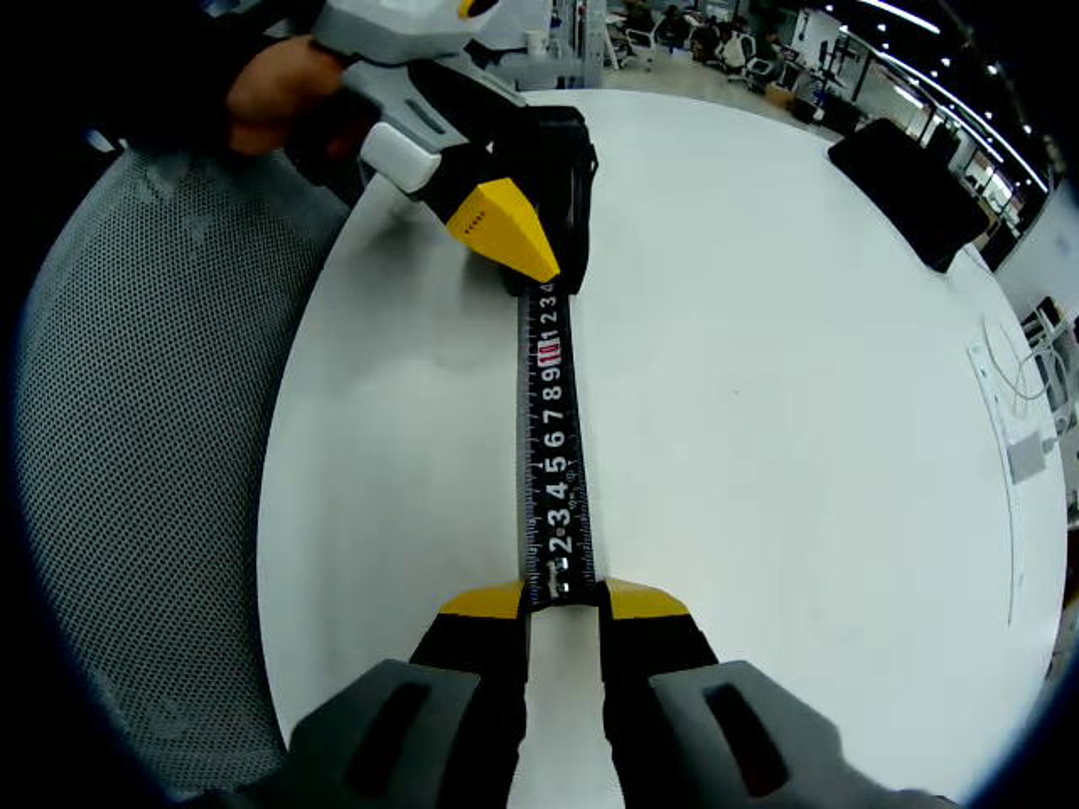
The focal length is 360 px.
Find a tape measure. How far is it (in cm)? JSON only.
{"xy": [560, 565], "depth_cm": 11.5}
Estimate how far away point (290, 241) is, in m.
0.194
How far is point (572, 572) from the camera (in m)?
0.114
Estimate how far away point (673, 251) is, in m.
0.193
